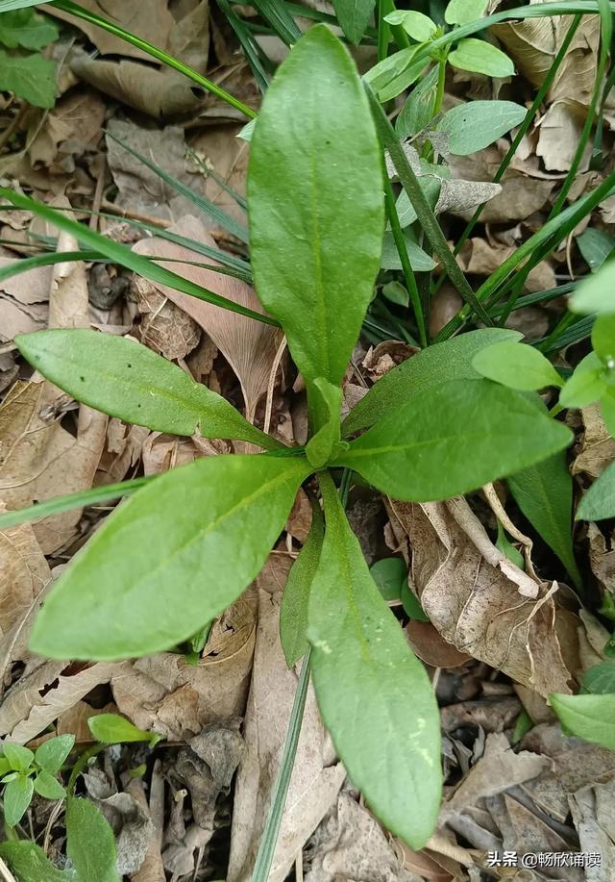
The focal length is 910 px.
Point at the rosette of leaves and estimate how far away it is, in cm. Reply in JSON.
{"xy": [258, 492], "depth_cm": 22.0}
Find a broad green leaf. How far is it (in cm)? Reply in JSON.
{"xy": [317, 204], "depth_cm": 21.9}
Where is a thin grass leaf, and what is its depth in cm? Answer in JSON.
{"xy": [424, 208], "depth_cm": 23.4}
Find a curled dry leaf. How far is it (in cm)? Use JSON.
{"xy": [218, 321], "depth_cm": 28.5}
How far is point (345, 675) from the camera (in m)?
0.209
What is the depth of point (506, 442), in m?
0.192
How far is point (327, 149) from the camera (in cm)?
21.1
